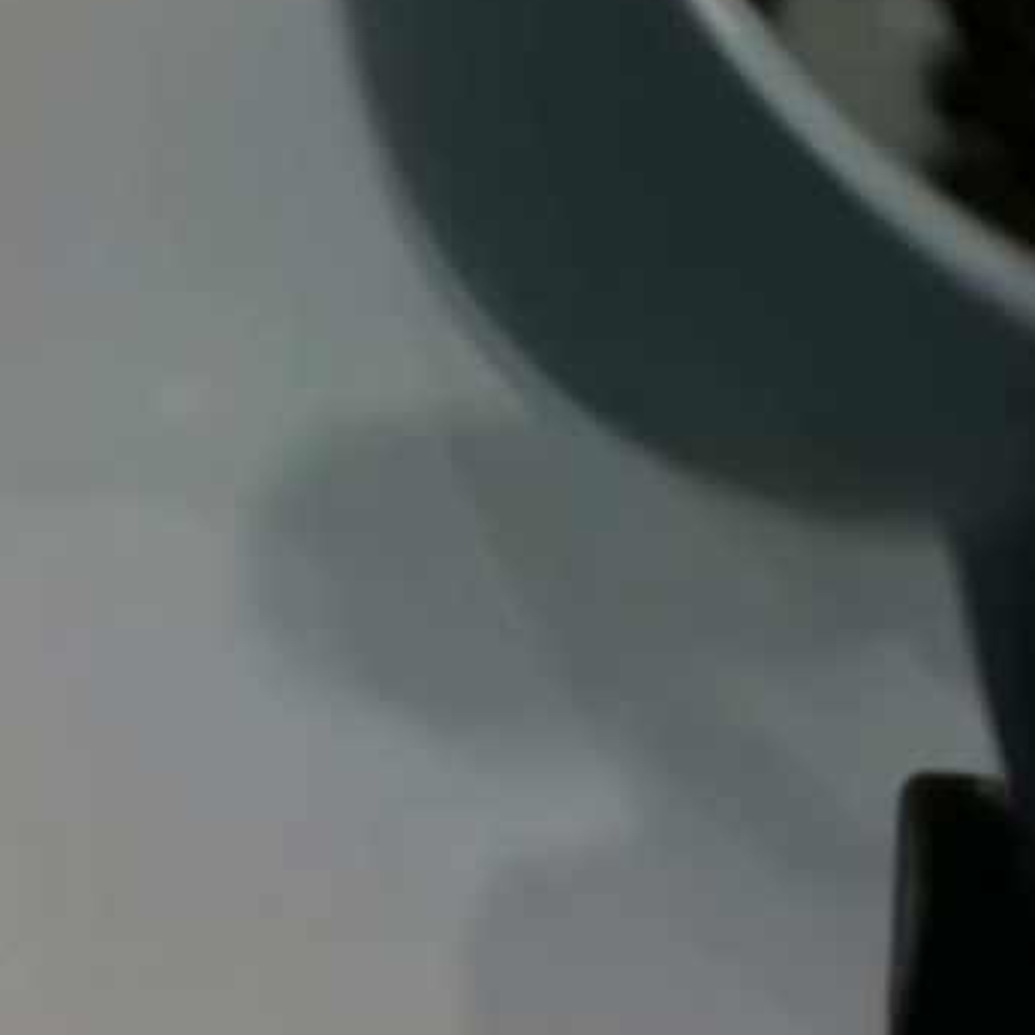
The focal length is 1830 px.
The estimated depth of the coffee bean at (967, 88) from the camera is 7.3 in.
